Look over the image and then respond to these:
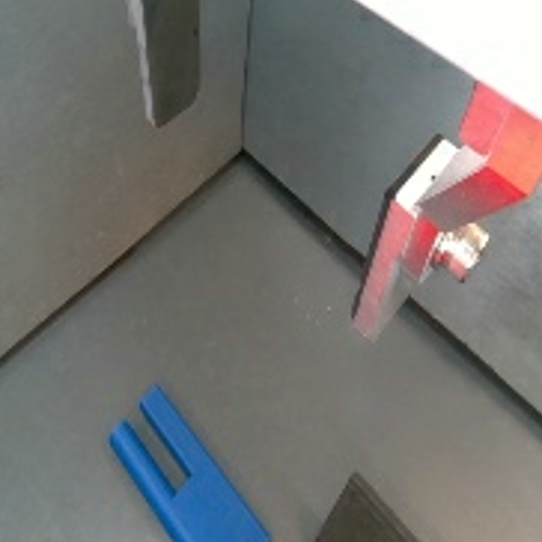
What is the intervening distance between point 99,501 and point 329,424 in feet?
0.48

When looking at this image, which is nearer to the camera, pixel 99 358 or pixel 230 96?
pixel 99 358

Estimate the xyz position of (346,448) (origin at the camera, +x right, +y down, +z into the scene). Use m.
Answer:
(0.048, 0.084, 0.297)

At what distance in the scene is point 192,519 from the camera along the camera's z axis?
9.97 inches

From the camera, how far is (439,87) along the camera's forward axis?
34.2 centimetres

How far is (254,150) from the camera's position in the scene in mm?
405

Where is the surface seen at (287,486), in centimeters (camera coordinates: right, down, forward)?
(1.0, 9.8, 28.2)

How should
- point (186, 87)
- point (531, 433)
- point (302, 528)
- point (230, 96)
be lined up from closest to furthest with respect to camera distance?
point (186, 87)
point (302, 528)
point (531, 433)
point (230, 96)

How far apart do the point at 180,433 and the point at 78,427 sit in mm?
69

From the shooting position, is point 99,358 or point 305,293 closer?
point 99,358

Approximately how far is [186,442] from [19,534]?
104mm

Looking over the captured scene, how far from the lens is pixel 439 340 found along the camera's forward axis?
340 millimetres

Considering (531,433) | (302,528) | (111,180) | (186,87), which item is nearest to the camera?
(186,87)

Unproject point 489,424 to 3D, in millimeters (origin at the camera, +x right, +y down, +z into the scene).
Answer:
(142, 75, 313)

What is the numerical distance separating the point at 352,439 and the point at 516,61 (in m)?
0.26

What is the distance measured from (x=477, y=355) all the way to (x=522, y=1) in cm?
28.8

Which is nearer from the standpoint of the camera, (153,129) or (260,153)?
(153,129)

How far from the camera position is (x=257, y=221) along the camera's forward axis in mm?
383

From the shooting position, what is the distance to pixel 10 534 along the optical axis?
25.4 centimetres

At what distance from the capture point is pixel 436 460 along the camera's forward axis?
298mm

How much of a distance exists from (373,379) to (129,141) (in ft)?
0.72

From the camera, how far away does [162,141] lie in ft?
1.20

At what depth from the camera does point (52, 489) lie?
0.881 feet
